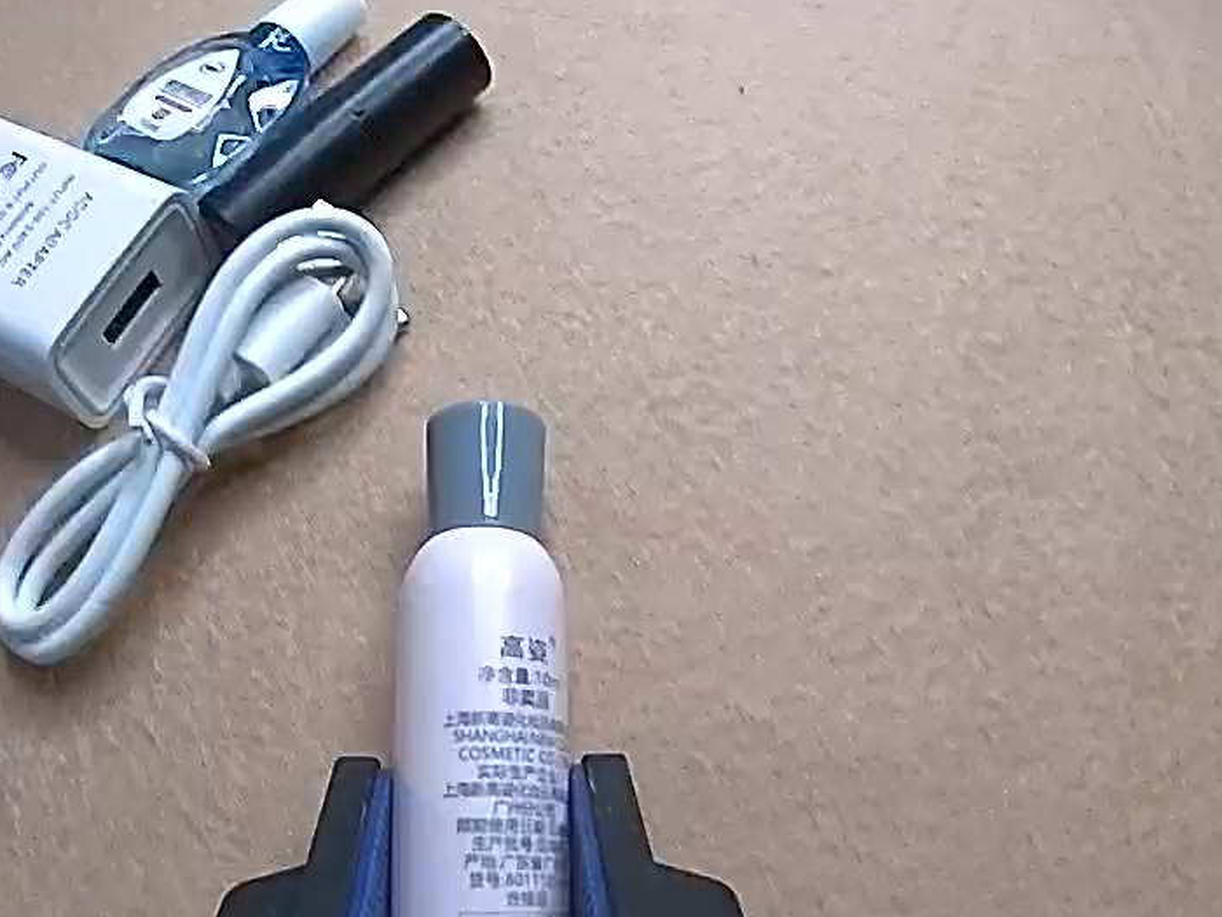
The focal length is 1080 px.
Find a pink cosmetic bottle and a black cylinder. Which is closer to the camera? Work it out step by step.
Pink cosmetic bottle: pixel (486, 746), depth ~ 10.9 cm
Black cylinder: pixel (350, 128), depth ~ 15.8 cm
Comparison: 10.9 < 15.8
Closer: pink cosmetic bottle
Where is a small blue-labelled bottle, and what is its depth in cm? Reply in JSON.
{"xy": [229, 86], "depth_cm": 16.0}
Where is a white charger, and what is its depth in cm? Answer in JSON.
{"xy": [28, 266], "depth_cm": 14.2}
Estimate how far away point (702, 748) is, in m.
0.129
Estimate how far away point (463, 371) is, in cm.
15.4
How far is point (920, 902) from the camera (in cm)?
11.8
